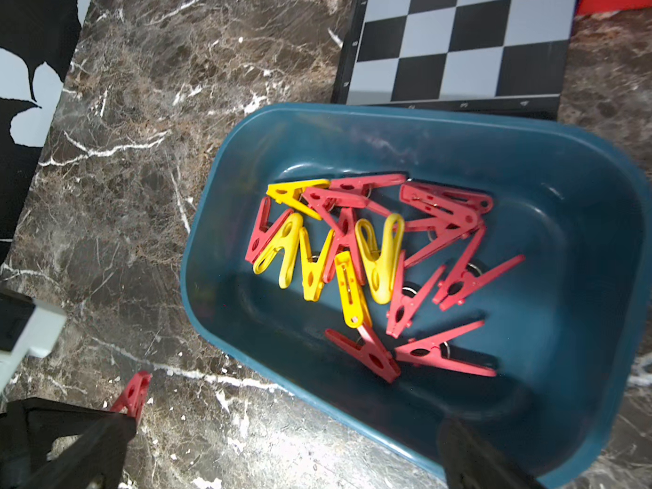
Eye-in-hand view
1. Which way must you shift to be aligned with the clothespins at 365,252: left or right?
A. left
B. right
B.
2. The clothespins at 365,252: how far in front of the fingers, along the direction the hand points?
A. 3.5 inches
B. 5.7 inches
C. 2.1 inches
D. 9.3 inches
B.
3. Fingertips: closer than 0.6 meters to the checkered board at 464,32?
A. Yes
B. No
A.
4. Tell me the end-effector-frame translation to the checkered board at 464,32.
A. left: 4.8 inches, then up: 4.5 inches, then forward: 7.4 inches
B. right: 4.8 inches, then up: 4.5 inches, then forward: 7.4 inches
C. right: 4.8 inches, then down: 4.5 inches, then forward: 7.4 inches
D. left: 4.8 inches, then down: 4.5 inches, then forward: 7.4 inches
B.
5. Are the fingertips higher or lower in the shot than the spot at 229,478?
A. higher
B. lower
A.
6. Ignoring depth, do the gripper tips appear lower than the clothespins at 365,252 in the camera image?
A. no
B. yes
B.
